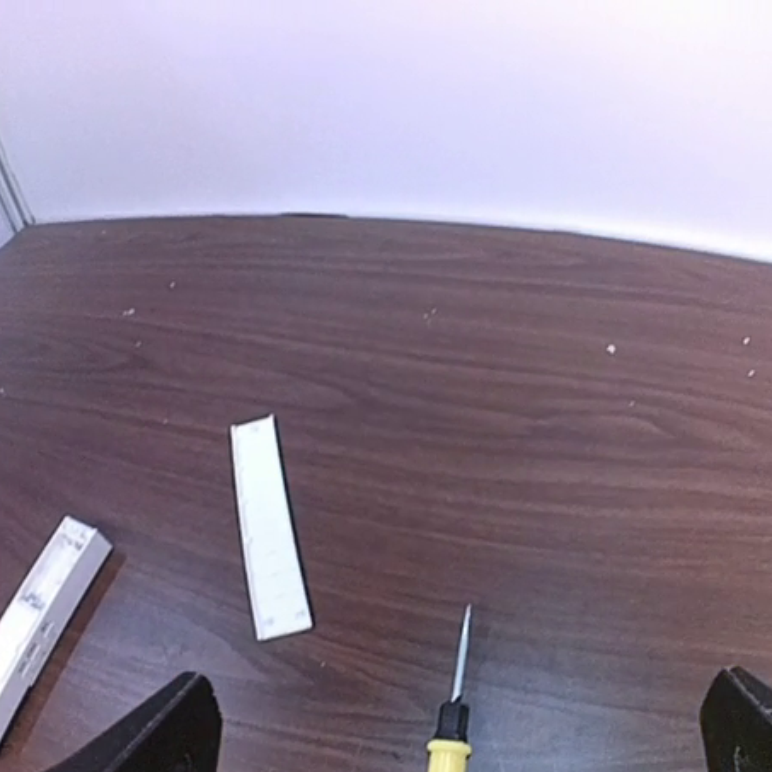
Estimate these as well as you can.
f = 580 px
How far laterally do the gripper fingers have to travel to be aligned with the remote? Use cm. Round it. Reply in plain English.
Just about 23 centimetres to the left.

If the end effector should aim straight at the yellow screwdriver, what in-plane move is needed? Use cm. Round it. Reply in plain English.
0 centimetres to the right and 14 centimetres down, then it's aligned.

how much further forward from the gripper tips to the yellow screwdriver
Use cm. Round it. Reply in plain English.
Something like 7 centimetres.

